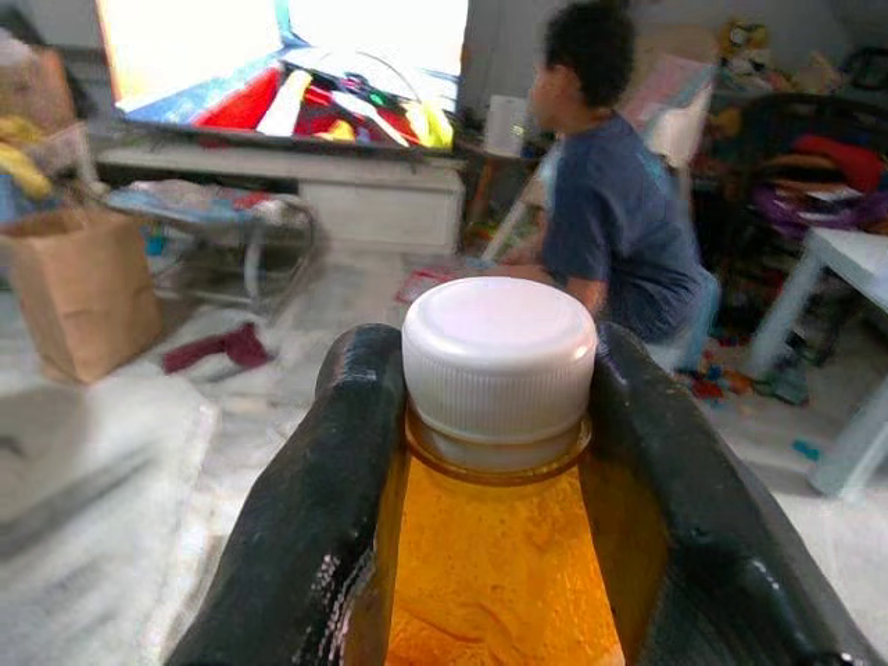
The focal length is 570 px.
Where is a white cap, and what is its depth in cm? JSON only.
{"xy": [497, 357], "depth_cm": 7.1}
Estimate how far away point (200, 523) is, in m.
1.032
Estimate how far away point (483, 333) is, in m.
0.074
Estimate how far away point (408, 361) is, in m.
0.078
